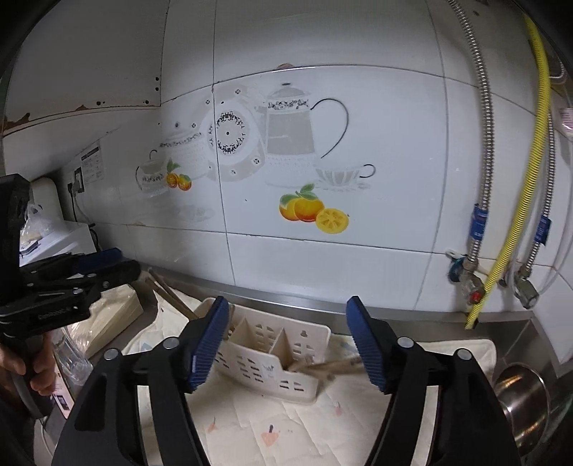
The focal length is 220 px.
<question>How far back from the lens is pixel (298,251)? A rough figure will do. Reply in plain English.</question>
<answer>34 centimeters or so.</answer>
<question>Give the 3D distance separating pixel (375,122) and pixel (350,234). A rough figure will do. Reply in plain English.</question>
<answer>Roughly 16 centimeters in a straight line.</answer>
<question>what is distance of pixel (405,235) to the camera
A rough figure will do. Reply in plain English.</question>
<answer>Estimated at 27 centimeters.</answer>
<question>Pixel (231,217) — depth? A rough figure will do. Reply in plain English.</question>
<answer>Approximately 35 centimeters.</answer>
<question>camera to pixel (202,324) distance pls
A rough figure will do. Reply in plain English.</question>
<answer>10 centimeters.</answer>
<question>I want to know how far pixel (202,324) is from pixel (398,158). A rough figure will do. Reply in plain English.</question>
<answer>Somewhere around 27 centimeters.</answer>
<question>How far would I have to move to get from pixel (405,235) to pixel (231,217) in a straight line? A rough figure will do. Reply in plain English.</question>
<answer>Straight line: 27 centimeters.</answer>
